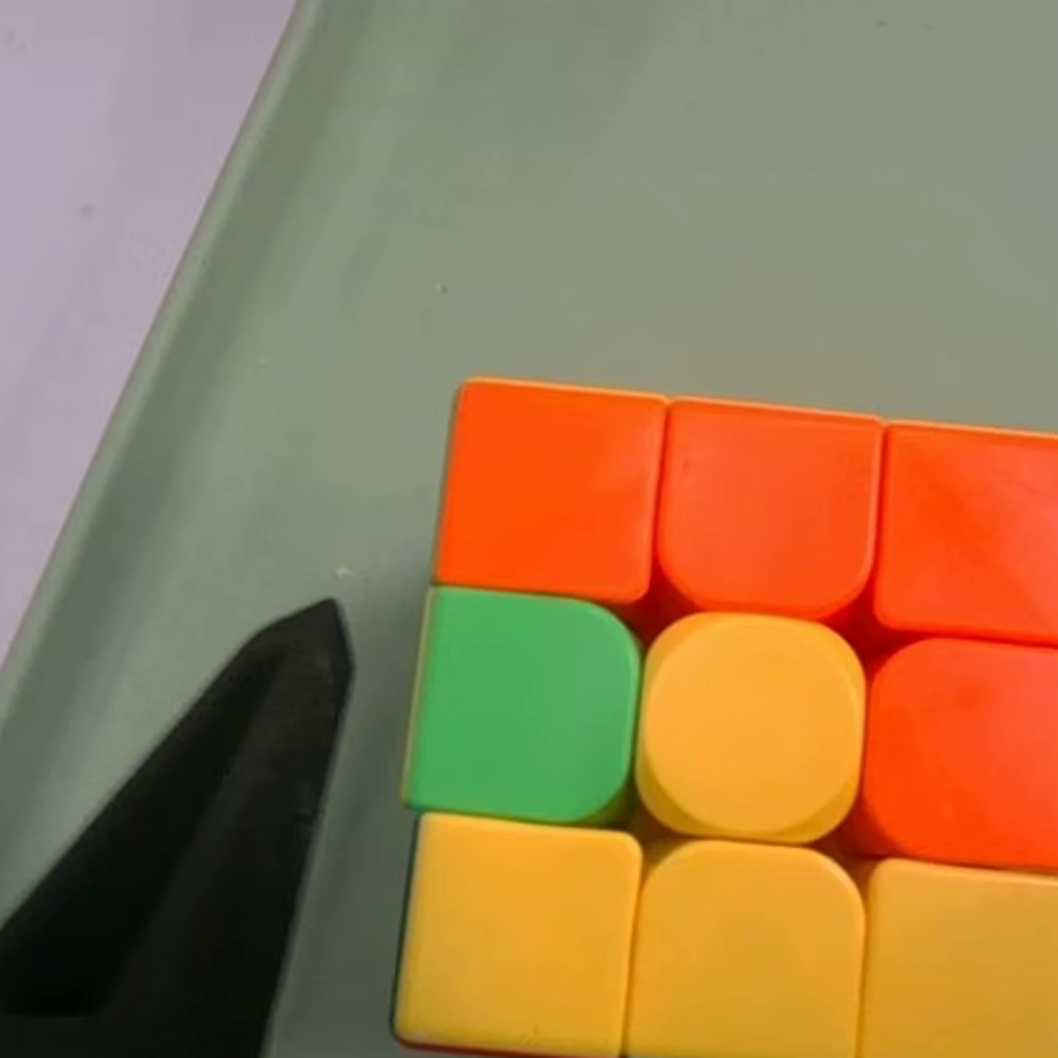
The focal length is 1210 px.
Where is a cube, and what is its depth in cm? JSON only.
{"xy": [748, 740], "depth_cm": 9.8}
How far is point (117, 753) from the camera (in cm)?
15.1
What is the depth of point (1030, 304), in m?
0.166
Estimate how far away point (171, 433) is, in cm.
15.5
